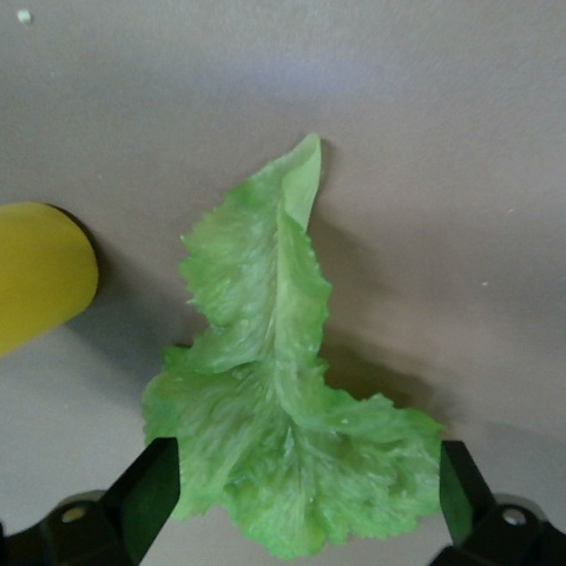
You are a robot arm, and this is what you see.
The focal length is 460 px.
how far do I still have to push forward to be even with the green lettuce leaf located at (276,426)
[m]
About 0.010 meters

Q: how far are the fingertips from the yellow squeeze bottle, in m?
About 0.112 meters

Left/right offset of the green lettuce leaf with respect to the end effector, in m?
0.015 meters left

